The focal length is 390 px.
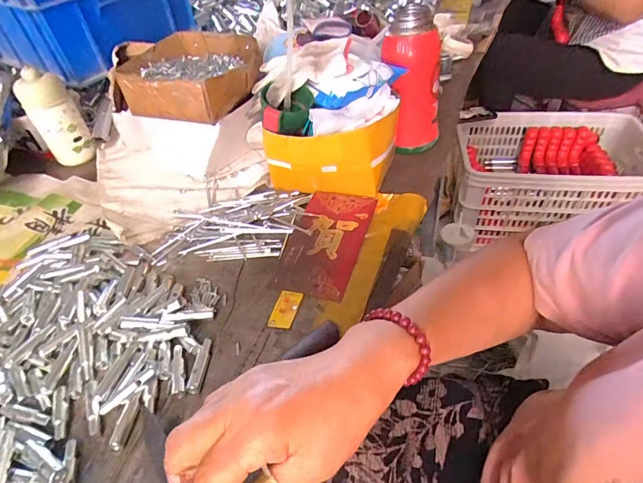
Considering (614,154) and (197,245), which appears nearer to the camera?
(197,245)

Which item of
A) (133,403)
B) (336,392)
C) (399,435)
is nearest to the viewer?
(336,392)

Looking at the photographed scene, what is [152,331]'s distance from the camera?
1.231 ft

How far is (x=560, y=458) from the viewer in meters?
0.27

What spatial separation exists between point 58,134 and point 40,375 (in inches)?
16.71

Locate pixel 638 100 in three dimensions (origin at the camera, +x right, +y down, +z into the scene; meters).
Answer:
(1.158, -0.514, 1.407)

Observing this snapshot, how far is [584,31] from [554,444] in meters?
1.50

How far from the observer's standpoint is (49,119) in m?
0.60

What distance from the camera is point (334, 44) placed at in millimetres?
511

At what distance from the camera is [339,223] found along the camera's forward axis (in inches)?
18.66

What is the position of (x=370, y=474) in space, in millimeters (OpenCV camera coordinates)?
(50, 237, 393)

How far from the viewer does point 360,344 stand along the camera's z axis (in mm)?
271

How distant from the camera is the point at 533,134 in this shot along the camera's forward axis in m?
1.24

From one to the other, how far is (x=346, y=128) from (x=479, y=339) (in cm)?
27.3

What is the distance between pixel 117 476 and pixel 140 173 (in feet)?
1.73

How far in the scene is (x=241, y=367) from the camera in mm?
353

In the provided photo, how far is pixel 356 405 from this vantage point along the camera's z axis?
0.770ft

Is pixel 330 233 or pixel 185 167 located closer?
pixel 330 233

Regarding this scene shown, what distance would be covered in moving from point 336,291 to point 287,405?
0.630 feet

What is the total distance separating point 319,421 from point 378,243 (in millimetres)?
257

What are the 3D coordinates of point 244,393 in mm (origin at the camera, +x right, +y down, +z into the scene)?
(-47, 94, 238)

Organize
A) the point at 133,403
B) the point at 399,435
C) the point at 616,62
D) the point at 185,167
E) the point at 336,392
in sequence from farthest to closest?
the point at 616,62 > the point at 185,167 > the point at 399,435 > the point at 133,403 > the point at 336,392
